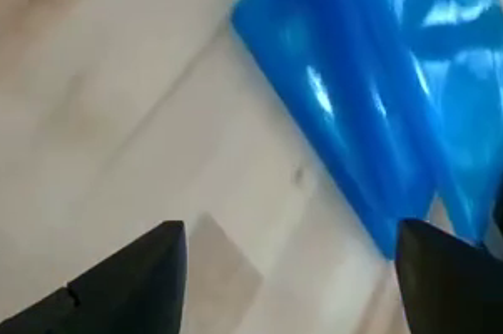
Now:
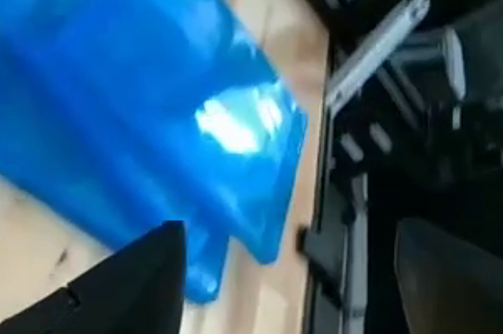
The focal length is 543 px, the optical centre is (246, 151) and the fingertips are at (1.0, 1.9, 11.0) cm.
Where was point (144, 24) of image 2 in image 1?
out of view
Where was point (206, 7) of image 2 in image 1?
out of view
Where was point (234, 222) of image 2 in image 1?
[449, 186]
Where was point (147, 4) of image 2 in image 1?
out of view
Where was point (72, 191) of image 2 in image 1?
[323, 109]
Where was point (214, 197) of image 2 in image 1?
[440, 154]
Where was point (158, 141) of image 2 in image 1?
[404, 83]
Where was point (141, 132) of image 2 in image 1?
[391, 70]
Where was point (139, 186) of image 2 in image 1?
[378, 122]
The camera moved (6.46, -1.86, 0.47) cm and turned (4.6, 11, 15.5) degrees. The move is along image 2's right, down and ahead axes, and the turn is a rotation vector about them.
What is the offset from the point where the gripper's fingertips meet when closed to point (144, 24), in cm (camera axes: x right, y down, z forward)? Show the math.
Same point in image 1: out of view, so can't triangulate
Depth: about 28.3 cm
Right of the camera = (x - centre x) * depth / focal length = (144 - 246) * 28.3 / 543 = -5.3 cm
Down from the camera = (y - centre y) * depth / focal length = (24 - 151) * 28.3 / 543 = -6.6 cm
From the fingertips = (right, down, depth) - fingertips = (-5.3, -6.6, 28.3) - (1.0, 1.9, 11.0) = (-6.3, -8.5, 17.3) cm
Between the fingers? no
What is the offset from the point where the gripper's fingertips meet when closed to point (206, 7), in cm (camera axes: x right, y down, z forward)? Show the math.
Same point in image 1: out of view, so can't triangulate
Depth: about 33.1 cm
Right of the camera = (x - centre x) * depth / focal length = (206 - 246) * 33.1 / 543 = -2.4 cm
Down from the camera = (y - centre y) * depth / focal length = (7 - 151) * 33.1 / 543 = -8.8 cm
From the fingertips = (right, down, depth) - fingertips = (-2.4, -8.8, 33.1) - (1.0, 1.9, 11.0) = (-3.4, -10.7, 22.1) cm
Between the fingers? no
